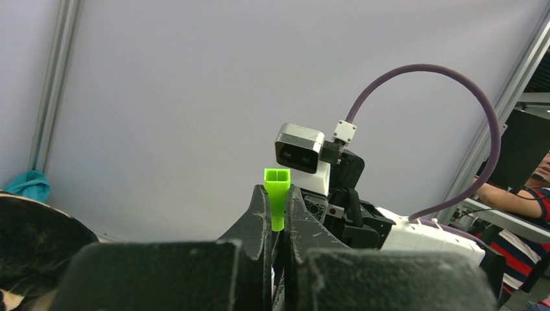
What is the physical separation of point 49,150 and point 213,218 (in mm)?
470

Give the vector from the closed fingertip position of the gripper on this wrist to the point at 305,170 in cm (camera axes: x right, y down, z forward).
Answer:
(2.5, -0.5, 12.2)

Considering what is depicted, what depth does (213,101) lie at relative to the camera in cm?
69.5

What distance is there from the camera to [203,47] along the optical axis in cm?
66.9

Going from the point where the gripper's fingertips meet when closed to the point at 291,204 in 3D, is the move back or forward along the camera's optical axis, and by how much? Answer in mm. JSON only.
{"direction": "back", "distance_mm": 37}

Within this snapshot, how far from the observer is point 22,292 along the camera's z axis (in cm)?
37.7

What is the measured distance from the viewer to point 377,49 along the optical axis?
653 millimetres

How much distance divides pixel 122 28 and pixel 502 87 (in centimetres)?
91.9

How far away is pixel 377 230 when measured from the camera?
361mm

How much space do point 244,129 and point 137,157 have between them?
296 millimetres

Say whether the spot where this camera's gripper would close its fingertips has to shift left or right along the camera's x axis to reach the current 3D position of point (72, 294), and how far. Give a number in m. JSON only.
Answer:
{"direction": "left", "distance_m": 0.023}

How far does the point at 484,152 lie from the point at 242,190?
61.5 centimetres

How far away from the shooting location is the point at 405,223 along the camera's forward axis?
39.4 centimetres

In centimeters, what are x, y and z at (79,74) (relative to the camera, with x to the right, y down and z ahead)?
(-50.0, -20.3, 69.2)

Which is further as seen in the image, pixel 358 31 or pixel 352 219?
pixel 358 31

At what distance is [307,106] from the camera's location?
0.688 meters

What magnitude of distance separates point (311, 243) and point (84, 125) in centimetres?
83.0

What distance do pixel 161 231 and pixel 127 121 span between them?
311 mm

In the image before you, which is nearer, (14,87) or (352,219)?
(352,219)

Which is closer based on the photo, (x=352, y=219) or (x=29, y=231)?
(x=352, y=219)

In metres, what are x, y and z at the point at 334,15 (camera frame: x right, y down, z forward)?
(0.127, -0.321, 0.640)

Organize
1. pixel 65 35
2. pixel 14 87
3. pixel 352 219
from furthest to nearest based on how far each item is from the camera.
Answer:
pixel 65 35
pixel 14 87
pixel 352 219

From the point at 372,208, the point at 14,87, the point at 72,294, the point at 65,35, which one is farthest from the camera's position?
the point at 65,35

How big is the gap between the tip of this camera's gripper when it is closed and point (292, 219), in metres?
0.054

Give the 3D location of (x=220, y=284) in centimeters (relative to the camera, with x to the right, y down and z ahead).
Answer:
(-0.7, 1.4, 3.1)

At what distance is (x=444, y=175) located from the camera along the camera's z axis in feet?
2.340

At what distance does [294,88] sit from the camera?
68.0cm
